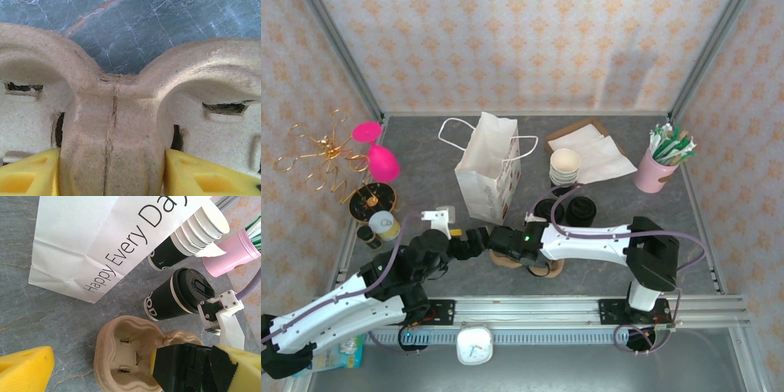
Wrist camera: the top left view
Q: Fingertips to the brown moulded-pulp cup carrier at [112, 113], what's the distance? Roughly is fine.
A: about 3 centimeters
